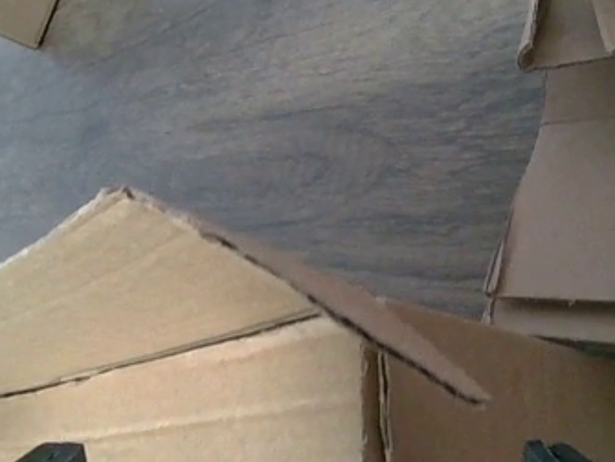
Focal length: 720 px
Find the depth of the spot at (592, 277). The spot at (592, 277) sits about 16.1 cm away.
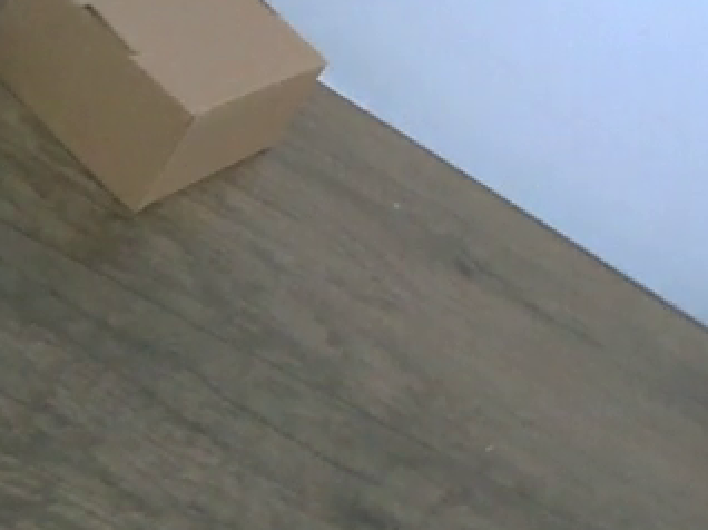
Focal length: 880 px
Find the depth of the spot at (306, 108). The spot at (306, 108) sits about 51.4 cm away.
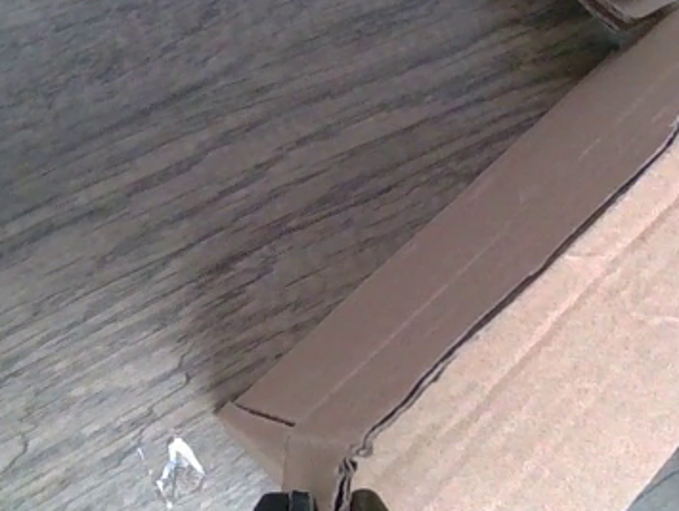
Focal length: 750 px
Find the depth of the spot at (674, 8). The spot at (674, 8) sits about 23.0 cm away.
